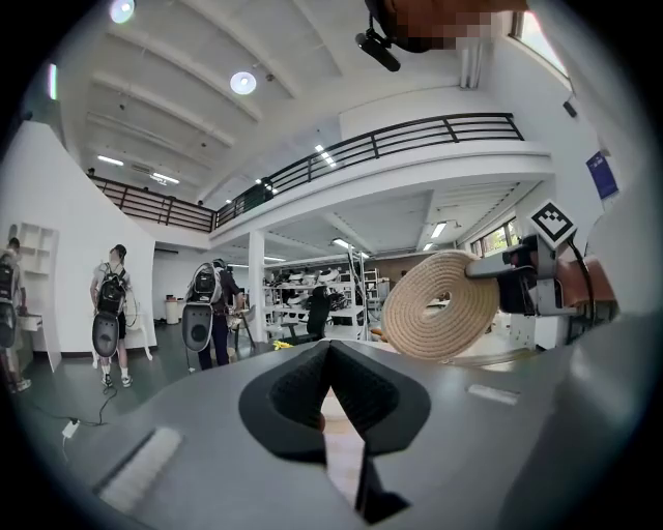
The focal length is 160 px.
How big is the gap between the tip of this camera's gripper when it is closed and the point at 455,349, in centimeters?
19.5

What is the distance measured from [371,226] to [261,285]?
3.029 meters

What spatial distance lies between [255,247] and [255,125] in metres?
4.328

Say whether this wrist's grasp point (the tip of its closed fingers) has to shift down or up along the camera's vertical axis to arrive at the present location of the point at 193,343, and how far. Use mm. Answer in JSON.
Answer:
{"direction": "down", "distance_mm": 711}

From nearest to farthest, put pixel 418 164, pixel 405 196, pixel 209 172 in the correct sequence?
pixel 418 164, pixel 405 196, pixel 209 172

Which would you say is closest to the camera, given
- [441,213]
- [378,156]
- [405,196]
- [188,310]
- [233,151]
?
[188,310]

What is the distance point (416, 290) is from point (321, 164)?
320.5 cm

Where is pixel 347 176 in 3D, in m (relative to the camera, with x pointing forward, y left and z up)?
(2.065, -0.239, 1.252)

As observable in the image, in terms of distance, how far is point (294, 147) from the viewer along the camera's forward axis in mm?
4856

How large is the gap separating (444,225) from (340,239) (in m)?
2.514

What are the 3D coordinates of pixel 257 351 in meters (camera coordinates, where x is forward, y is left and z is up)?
(2.386, 1.290, -1.550)

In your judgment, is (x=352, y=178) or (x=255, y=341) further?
(x=255, y=341)

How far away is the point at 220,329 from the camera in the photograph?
1.453 metres

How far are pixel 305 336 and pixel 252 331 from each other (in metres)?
1.954

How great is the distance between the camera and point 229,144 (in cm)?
408.5

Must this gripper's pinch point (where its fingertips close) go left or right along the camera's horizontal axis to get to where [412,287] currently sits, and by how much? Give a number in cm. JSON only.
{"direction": "right", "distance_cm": 13.7}

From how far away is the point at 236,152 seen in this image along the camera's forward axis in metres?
4.230

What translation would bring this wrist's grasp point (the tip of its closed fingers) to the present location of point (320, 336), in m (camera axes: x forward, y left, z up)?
(1.629, 0.129, -0.816)

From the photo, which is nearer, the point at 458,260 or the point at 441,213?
the point at 458,260

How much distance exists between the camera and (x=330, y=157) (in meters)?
2.634

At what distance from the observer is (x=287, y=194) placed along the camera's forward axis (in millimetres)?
2565

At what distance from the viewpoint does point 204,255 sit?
4.669 metres

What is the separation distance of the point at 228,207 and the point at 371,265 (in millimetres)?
5700

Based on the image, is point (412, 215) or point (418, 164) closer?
point (418, 164)

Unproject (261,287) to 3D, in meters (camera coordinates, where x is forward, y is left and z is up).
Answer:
(3.002, 1.407, -0.484)

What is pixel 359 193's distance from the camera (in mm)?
2060

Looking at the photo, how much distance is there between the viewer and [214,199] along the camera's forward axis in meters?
6.835
